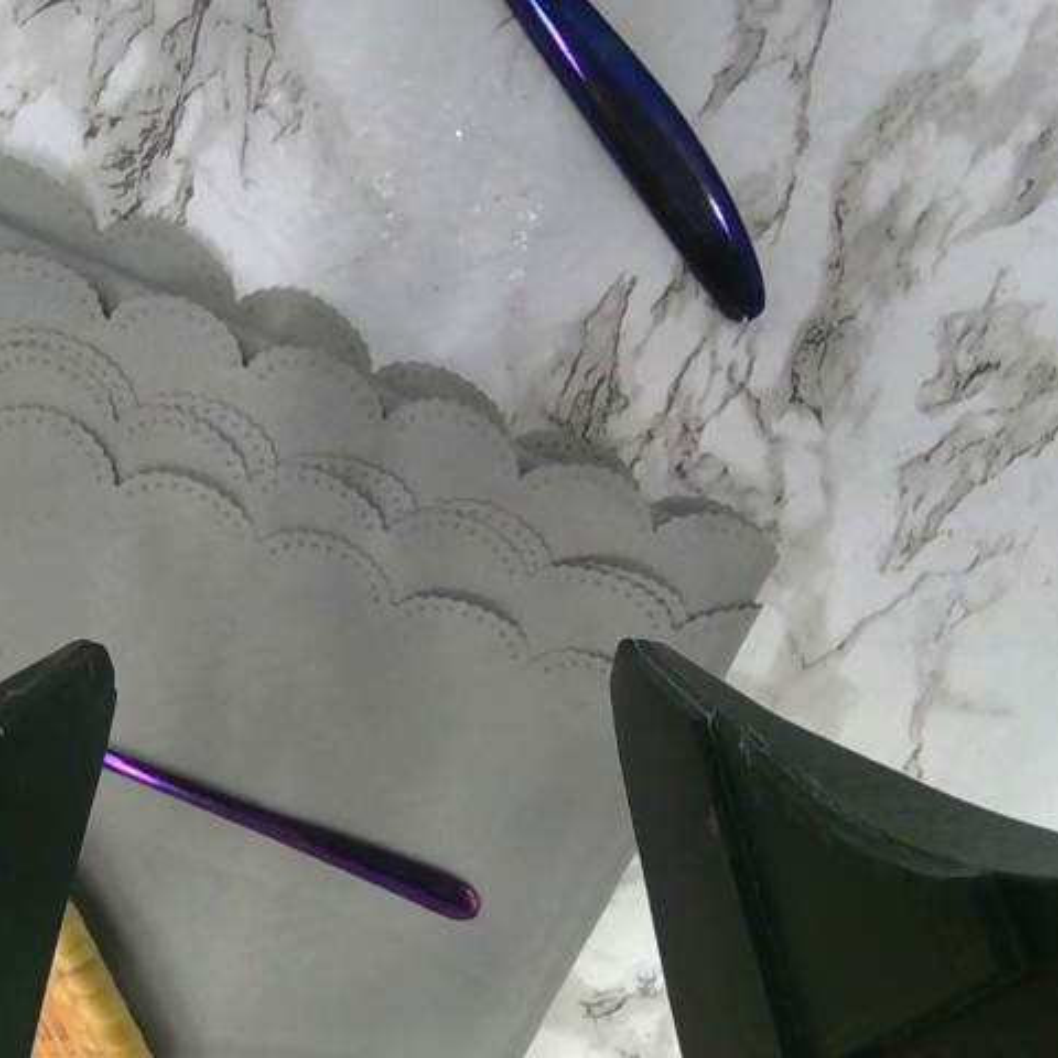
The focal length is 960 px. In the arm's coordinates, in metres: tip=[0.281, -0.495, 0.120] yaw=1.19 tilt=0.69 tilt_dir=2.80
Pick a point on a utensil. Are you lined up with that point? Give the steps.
Utensil: pixel (640, 126)
Spot straight below the gripper: (389, 551)
Offset right in the picture ≈ 0.058 m
Offset up in the picture ≈ 0.098 m
Picture right, in the arm's axes = (cos(yaw), sin(yaw)) = (cos(1.19), sin(1.19)) = (0.372, 0.928)
Picture up, in the arm's axes = (-sin(yaw), cos(yaw)) = (-0.928, 0.372)
Move = offset right × picture right + offset up × picture up = 0.058 × (0.372, 0.928) + 0.098 × (-0.928, 0.372) = (-0.069, 0.090) m
New position = tip + move = (0.281, -0.495) + (-0.069, 0.090) = (0.212, -0.405) m
Length of the move = √((-0.069)² + 0.090²) = 0.113 m
Lined up (within 0.02 m)? 0.113 ≥ 0.02, so no
